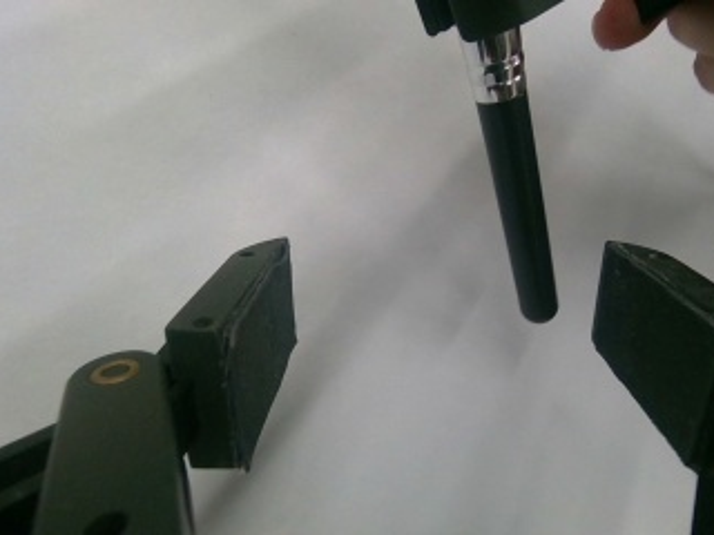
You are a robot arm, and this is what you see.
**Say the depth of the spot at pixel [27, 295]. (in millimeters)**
About 135 mm

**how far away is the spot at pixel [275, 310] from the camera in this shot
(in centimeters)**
About 9.6 cm

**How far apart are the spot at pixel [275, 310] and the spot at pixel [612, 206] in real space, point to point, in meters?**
About 0.197 m

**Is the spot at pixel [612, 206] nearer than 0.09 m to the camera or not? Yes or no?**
No

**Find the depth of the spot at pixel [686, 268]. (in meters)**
About 0.085 m

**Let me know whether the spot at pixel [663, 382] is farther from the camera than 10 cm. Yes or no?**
No

